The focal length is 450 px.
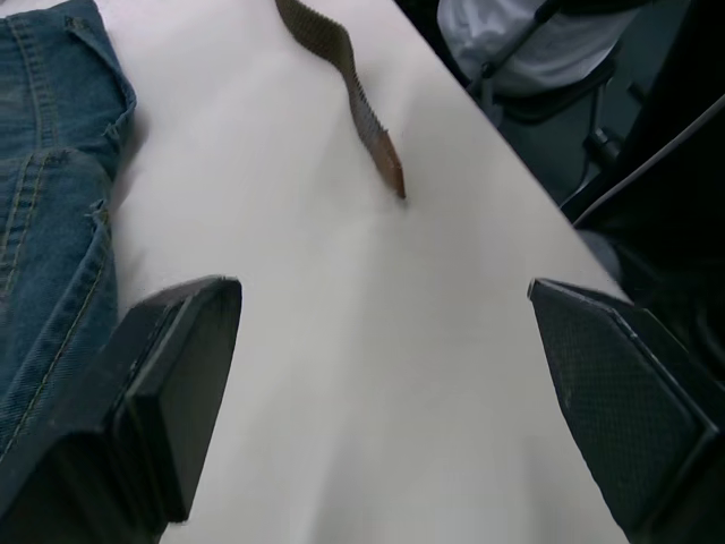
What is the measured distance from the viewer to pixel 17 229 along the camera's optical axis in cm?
24.5

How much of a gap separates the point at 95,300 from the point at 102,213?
5.9cm

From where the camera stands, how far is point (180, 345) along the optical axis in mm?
64

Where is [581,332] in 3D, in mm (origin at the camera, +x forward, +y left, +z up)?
(81, -40, -11)

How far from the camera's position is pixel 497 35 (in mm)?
895

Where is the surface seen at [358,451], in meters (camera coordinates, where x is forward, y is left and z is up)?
(0.166, 0.001, -0.067)

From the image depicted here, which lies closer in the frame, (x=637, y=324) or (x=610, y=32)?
(x=637, y=324)

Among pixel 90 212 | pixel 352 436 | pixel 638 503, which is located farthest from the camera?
pixel 90 212

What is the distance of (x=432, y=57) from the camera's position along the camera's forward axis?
1.196 feet

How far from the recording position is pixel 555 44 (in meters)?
0.910

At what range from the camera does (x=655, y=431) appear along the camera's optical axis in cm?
6.1

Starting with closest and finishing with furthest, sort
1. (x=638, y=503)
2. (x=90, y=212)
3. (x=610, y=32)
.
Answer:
(x=638, y=503) < (x=90, y=212) < (x=610, y=32)

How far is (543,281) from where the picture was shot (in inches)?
3.65

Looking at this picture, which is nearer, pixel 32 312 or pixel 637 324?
pixel 637 324

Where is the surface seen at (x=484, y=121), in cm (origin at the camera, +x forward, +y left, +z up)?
(30.9, -8.5, 10.4)

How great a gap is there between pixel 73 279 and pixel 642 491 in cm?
24.8

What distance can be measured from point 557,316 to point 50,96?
0.383 m

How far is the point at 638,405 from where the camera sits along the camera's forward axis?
64mm

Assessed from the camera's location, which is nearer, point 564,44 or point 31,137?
point 31,137

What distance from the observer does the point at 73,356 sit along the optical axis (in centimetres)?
20.2

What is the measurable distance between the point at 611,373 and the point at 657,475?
0.016 metres

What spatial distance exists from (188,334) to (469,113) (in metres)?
0.295

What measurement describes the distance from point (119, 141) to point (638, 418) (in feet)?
1.064
